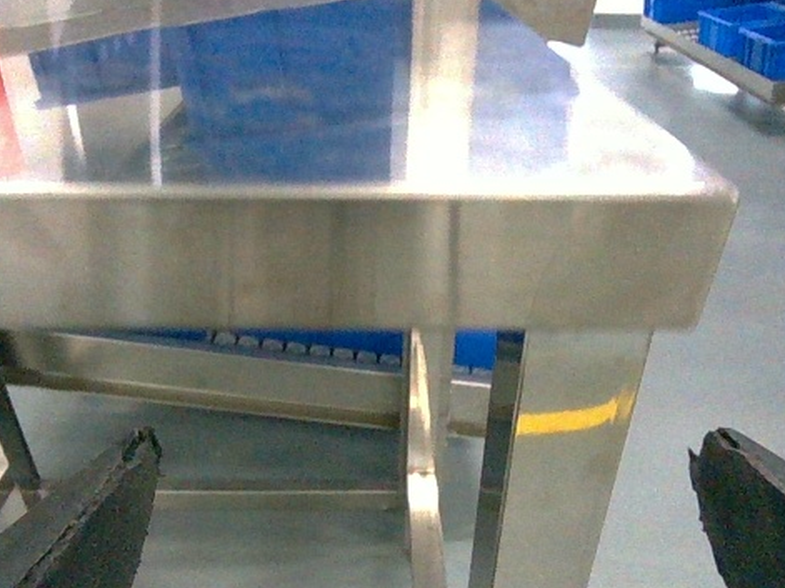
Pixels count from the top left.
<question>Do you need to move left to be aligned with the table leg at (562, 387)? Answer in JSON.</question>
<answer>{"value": false}</answer>
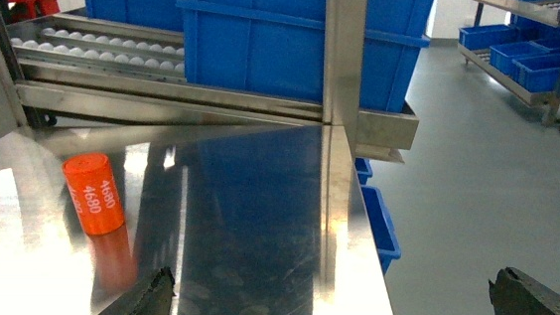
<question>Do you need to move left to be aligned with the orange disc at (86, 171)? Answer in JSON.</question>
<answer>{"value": true}</answer>
